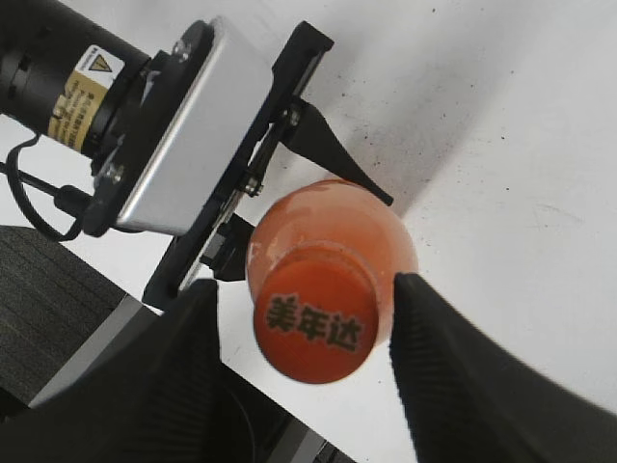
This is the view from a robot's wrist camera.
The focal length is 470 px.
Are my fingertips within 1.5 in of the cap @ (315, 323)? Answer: yep
